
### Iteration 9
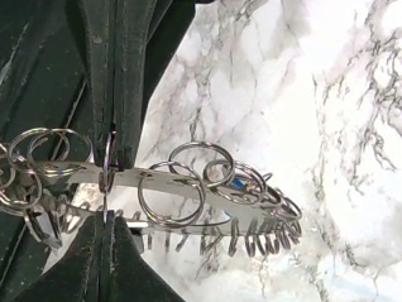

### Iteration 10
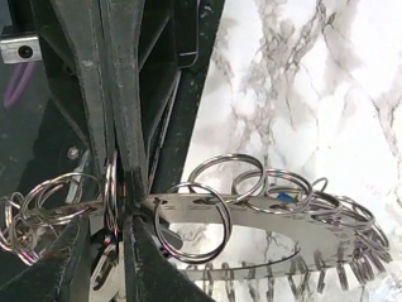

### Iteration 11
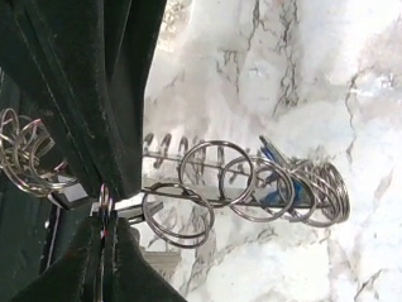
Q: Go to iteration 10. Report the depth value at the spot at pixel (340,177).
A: Its depth is about 39.4 centimetres.
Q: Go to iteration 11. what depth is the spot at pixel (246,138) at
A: 33.6 centimetres from the camera.
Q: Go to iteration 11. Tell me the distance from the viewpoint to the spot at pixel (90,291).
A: 8.8 centimetres or so.
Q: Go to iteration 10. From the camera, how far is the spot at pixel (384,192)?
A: Approximately 38.2 centimetres.
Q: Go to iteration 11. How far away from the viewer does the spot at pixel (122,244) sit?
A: Roughly 11.7 centimetres from the viewpoint.
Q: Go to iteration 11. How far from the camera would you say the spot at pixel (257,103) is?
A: About 33.3 centimetres.
